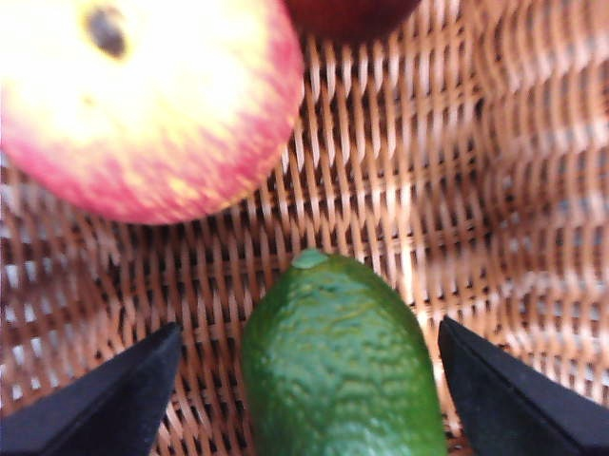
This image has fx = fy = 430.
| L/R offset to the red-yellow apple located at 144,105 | 3.2 cm left |
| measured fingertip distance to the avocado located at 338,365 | 2.5 cm |
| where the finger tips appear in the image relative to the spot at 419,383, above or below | above |
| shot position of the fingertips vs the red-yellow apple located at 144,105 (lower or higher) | lower |
